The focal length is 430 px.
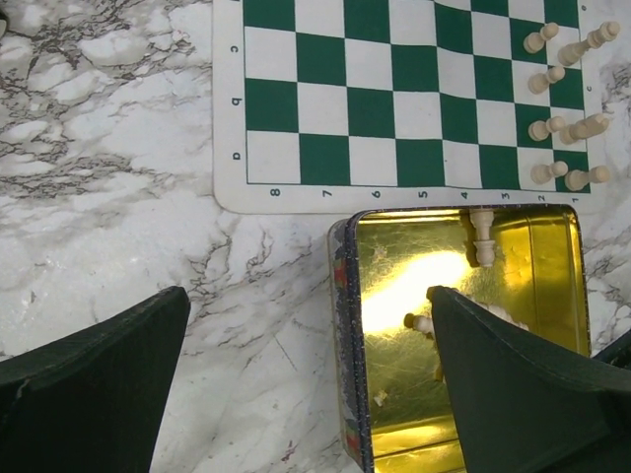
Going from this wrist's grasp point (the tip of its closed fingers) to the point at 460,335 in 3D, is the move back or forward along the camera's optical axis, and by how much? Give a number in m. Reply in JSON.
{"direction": "back", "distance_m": 0.034}

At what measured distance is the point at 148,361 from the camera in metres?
0.12

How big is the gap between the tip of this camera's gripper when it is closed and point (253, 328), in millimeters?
149

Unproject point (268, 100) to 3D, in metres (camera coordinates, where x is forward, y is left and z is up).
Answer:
(0.299, 0.032, 0.095)

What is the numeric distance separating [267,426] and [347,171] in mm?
184

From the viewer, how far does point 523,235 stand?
0.34m

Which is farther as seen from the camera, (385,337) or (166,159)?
(385,337)

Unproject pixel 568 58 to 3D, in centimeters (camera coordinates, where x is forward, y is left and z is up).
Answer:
(35.8, -21.7, 15.3)

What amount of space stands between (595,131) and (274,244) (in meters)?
0.27

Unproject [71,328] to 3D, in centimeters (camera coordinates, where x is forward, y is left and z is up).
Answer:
(26.1, 14.8, -5.6)

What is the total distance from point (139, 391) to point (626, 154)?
440mm

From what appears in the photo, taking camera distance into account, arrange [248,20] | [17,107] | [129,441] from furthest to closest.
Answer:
[248,20]
[17,107]
[129,441]

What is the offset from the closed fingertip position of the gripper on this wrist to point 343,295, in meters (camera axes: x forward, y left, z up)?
(0.122, -0.020, -0.017)

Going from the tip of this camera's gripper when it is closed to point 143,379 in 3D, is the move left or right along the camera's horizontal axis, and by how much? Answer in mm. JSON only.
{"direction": "left", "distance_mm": 43}

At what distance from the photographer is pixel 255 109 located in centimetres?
29.7

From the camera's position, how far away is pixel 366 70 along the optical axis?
1.046 ft

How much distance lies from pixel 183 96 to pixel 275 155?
0.233ft

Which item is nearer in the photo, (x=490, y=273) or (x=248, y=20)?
(x=248, y=20)

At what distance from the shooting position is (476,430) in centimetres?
10.4

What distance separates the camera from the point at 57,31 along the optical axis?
0.889ft

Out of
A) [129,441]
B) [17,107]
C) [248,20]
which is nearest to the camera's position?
[129,441]

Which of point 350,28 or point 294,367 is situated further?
point 350,28

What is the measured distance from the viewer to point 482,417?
0.10 meters

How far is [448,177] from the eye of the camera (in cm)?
32.7

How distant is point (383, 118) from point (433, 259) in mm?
112

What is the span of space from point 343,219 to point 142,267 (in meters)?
0.13

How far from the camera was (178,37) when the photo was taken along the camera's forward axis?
0.946ft
